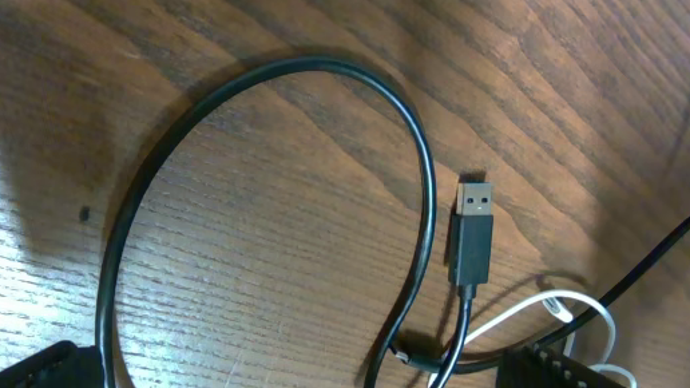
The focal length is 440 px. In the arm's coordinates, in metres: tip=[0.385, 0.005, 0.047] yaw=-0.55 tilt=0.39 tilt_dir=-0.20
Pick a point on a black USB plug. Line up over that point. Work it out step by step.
Black USB plug: pixel (472, 225)
Going straight down, the gripper lands at: (238, 264)
Offset right in the picture ≈ 0.087 m
Offset up in the picture ≈ 0.007 m
Picture right, in the arm's axes = (cos(yaw), sin(yaw)) = (cos(-0.55), sin(-0.55)) = (0.853, -0.523)
Picture up, in the arm's axes = (-sin(yaw), cos(yaw)) = (0.523, 0.853)
Move = offset right * picture right + offset up * picture up = 0.087 * (0.853, -0.523) + 0.007 * (0.523, 0.853) = (0.078, -0.040) m
Goal = tip + move = (0.385, 0.005) + (0.078, -0.040) = (0.463, -0.035) m
Distance to move = sqrt(0.078^2 + (-0.040)^2) = 0.088 m
Lined up already (within 0.02 m)? 0.088 >= 0.02, so no
